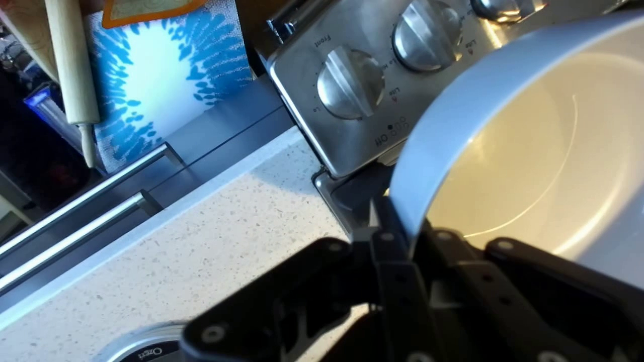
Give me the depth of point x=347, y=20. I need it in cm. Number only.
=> 28
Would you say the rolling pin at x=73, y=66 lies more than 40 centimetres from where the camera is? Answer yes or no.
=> Yes.
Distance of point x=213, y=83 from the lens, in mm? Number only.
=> 815
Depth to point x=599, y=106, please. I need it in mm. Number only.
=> 179
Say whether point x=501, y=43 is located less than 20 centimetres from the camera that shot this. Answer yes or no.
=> No.
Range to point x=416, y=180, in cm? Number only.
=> 14
